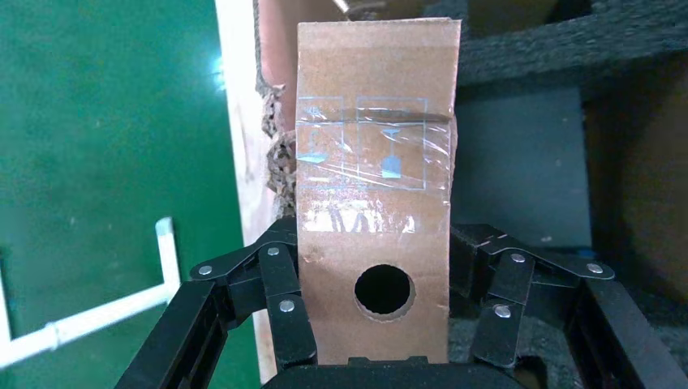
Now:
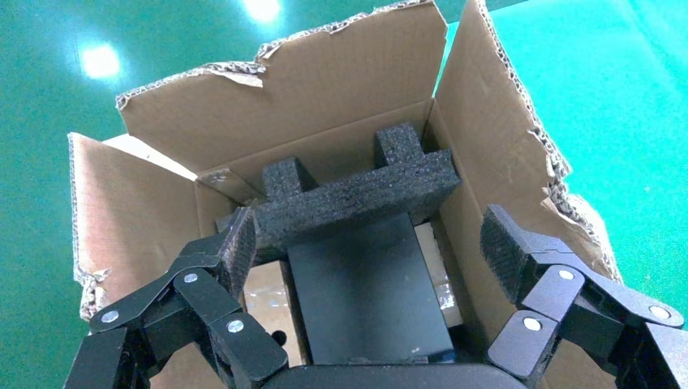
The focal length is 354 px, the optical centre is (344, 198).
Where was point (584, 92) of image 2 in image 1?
out of view
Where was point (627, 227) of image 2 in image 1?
out of view
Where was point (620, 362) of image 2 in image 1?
on the gripper
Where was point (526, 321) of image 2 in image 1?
on the gripper
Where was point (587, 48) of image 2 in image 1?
out of view
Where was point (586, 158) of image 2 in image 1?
out of view
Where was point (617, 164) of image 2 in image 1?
out of view
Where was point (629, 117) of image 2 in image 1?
out of view
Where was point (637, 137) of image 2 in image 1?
out of view
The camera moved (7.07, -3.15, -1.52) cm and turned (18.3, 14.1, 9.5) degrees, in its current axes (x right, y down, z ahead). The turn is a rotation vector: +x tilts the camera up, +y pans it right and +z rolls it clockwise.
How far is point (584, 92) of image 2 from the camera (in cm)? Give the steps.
Match in image 1: out of view, so can't triangulate
Estimated depth: about 37.7 cm
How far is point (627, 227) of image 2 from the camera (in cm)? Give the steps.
Match in image 1: out of view, so can't triangulate
Estimated depth: about 35.0 cm
